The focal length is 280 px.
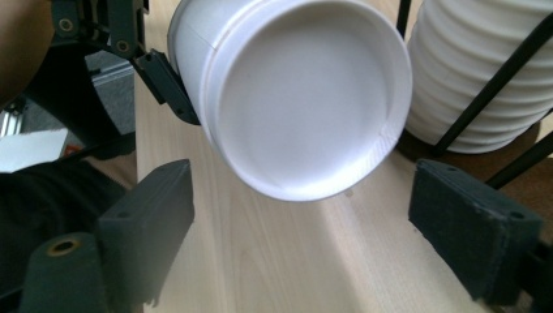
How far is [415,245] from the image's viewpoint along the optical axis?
0.176m

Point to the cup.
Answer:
[300, 98]

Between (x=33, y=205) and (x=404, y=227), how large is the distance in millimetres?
312

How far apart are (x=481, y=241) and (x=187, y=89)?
0.341 feet

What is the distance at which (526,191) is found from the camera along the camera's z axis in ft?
0.560

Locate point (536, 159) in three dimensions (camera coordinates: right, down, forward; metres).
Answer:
(0.112, 0.001, 0.120)

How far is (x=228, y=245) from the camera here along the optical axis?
191 mm

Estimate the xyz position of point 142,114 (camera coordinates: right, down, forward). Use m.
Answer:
(-0.121, -0.039, 0.257)

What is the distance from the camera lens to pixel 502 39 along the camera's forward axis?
0.116m

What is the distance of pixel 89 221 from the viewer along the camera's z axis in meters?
0.264

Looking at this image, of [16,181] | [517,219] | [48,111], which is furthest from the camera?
[48,111]

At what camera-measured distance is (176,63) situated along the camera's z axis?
13.0cm

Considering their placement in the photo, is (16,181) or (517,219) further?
(16,181)

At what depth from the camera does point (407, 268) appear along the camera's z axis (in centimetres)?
17.1

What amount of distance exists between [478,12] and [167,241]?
0.480ft

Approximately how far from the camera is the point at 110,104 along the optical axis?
111.1 centimetres

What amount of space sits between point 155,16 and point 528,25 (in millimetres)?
329

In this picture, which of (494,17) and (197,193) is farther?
(197,193)
